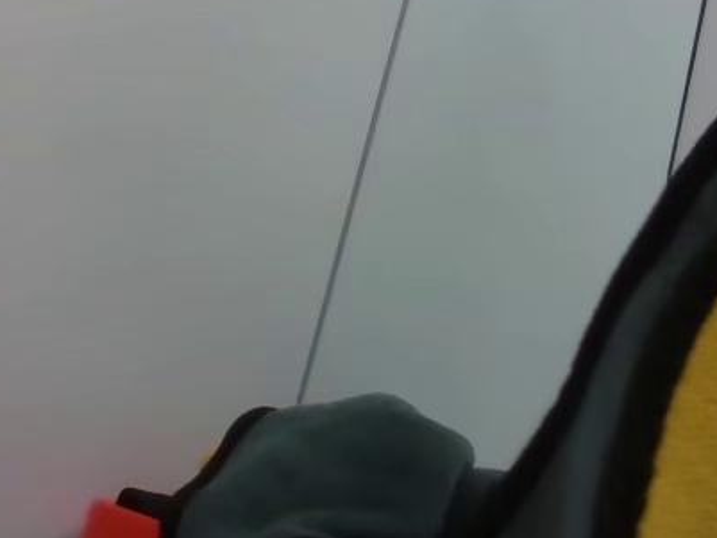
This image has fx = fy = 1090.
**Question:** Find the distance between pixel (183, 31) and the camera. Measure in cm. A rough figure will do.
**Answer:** 49 cm

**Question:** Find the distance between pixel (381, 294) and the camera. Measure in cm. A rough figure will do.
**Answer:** 61 cm

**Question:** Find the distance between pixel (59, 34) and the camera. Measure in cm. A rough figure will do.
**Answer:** 44 cm

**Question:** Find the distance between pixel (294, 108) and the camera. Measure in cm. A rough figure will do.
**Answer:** 54 cm

